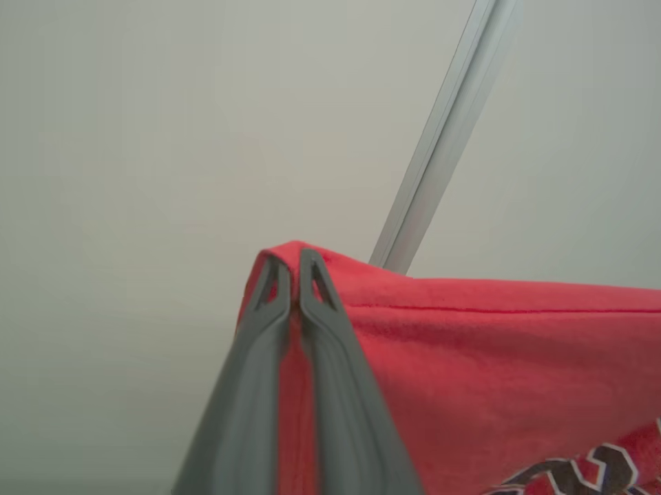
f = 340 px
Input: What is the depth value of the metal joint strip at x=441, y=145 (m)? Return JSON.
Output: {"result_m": 0.478}
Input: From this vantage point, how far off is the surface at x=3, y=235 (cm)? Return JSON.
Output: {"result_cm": 33.8}
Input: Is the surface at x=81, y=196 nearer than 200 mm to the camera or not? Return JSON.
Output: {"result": false}
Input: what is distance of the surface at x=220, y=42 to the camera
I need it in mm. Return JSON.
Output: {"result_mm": 344}
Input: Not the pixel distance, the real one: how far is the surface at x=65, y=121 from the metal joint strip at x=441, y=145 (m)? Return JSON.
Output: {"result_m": 0.456}
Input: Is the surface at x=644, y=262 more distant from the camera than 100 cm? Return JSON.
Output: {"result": false}
